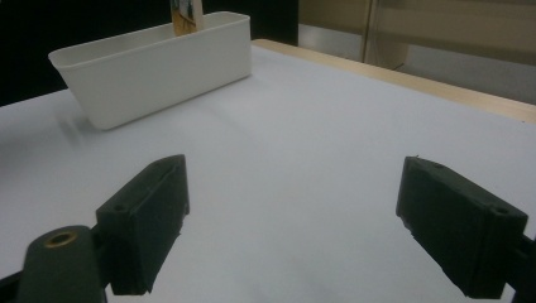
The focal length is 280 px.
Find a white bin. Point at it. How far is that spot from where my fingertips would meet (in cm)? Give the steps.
Where the fingertips would meet: pixel (289, 167), depth ≈ 11.2 cm
White bin: pixel (133, 72), depth ≈ 35.6 cm
Forward = object depth - fingertip depth = 35.6 - 11.2 = 24.4 cm
Right of the fingertips ≈ -18.3 cm
Down from the fingertips ≈ -10.9 cm
Distance = √(forward² + right² + down²) = √(24.4² + (-18.3)² + (-10.9)²) = 32.4 cm
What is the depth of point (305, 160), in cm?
29.3
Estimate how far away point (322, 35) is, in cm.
239.7
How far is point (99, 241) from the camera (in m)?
0.065
